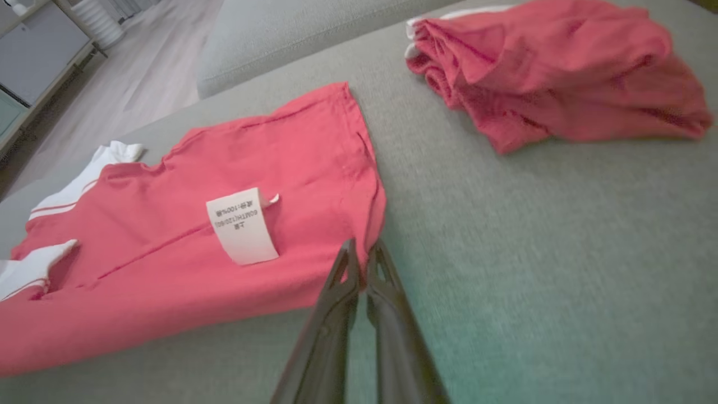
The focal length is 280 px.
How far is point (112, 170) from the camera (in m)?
0.268
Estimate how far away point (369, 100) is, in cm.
23.9
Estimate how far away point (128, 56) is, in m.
2.019
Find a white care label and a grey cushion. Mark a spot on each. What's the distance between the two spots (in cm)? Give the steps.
White care label: at (235, 209), depth ≈ 12.1 cm
Grey cushion: at (552, 239), depth ≈ 14.7 cm
Gap in the image plane ≈ 15.8 cm
Depth gap = 14.7 - 12.1 = 2.6 cm
Distance = sqrt(gap in the image plane^2 + depth gap^2) = sqrt(15.8^2 + 2.6^2) = 16.0 cm
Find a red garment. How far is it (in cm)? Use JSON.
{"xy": [150, 282], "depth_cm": 15.8}
